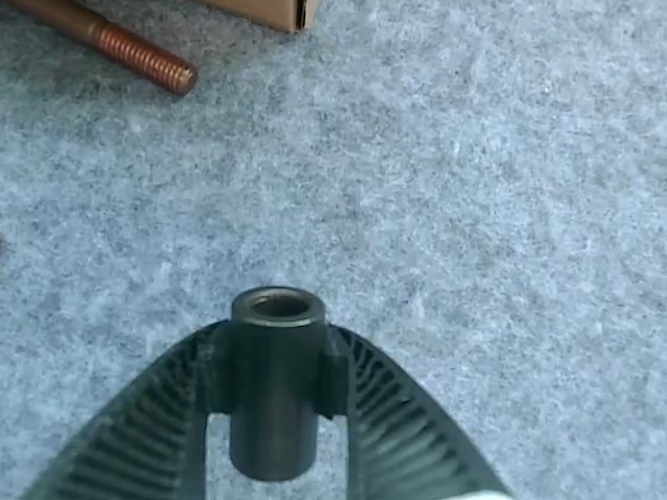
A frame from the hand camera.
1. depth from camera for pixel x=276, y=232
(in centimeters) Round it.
15 centimeters
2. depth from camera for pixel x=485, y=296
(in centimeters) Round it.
15 centimeters
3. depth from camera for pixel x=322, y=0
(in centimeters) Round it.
17 centimeters
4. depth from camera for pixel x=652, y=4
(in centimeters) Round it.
17 centimeters
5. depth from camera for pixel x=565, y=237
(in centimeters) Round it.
16 centimeters
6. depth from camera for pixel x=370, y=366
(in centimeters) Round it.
11 centimeters
